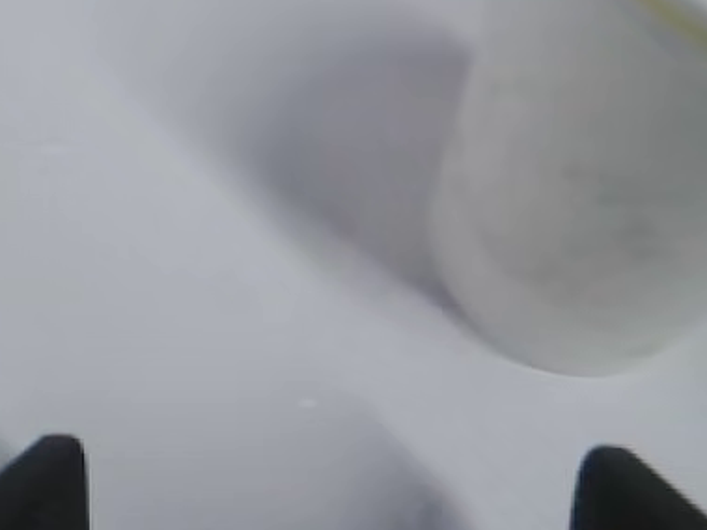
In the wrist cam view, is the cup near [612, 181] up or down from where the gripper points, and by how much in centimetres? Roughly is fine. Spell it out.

up four centimetres

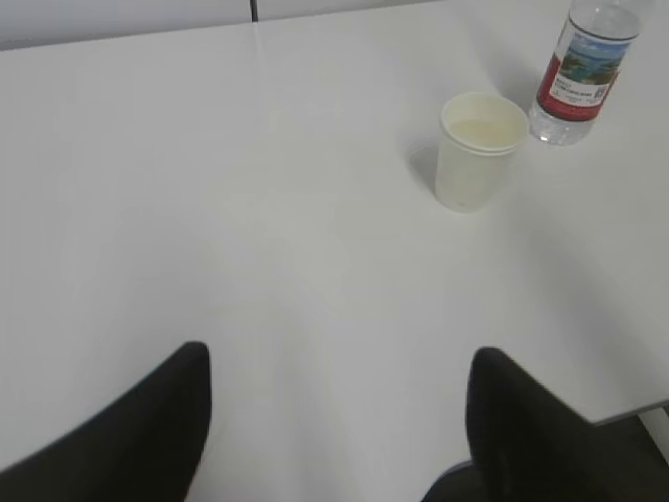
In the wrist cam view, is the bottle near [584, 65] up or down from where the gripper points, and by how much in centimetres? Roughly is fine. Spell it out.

up five centimetres

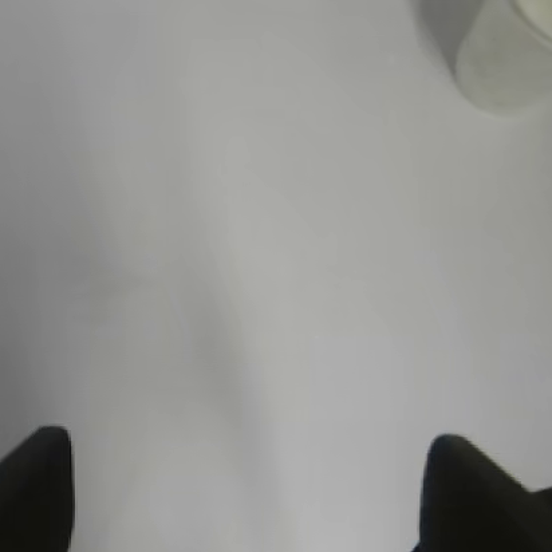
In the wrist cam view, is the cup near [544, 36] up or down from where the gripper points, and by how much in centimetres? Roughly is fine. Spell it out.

up seven centimetres

